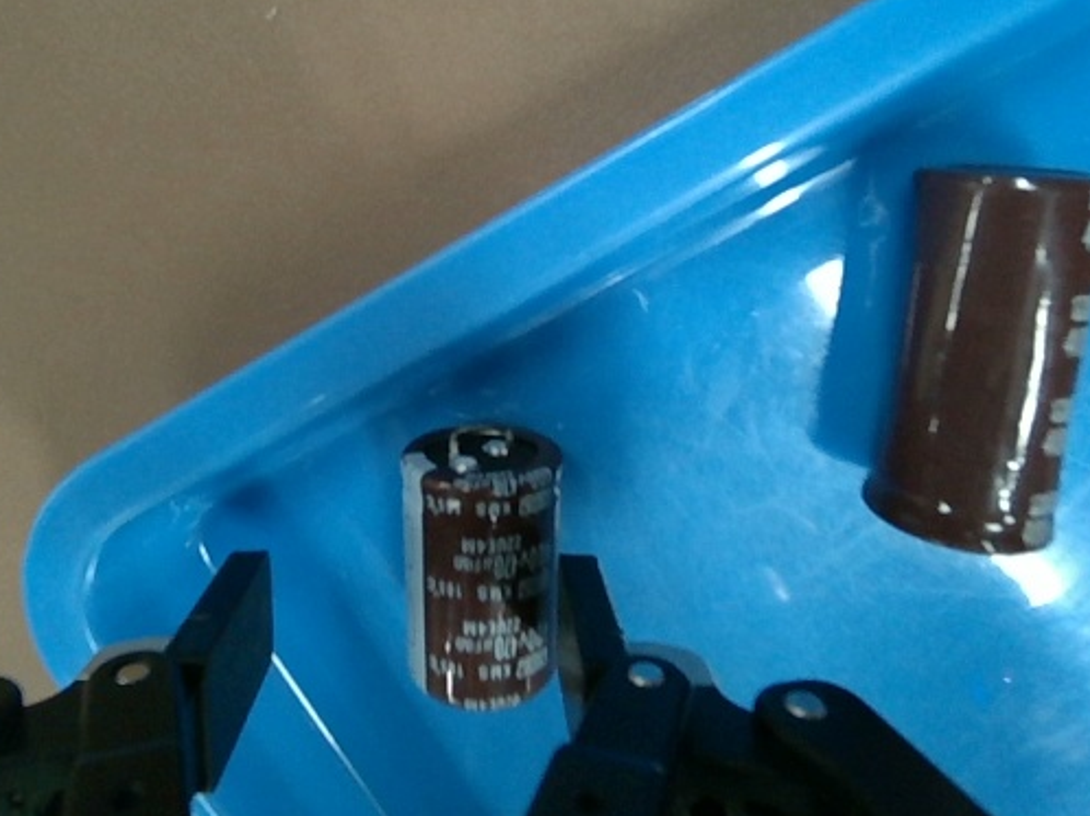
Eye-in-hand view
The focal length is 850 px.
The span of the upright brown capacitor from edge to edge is 1.1 inches.
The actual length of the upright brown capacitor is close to 2.0 inches.
